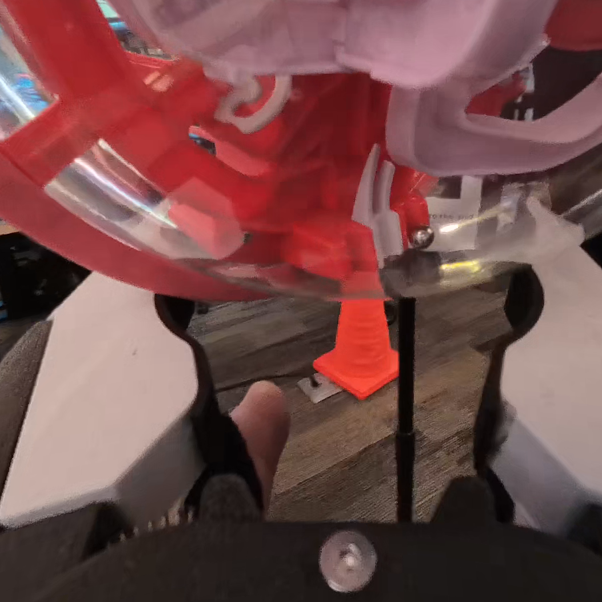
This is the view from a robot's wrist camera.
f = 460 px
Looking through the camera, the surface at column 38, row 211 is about 7.0 centimetres away.
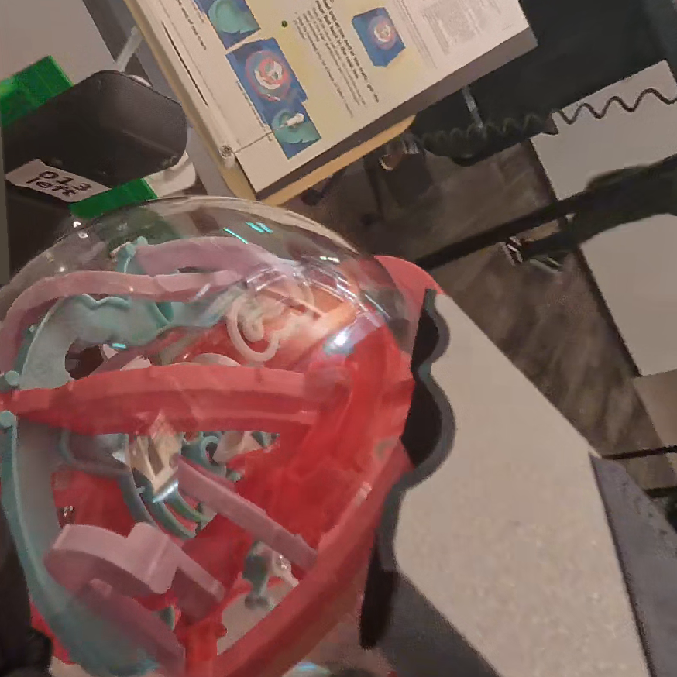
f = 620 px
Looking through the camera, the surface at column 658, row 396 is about 559.9 centimetres away.
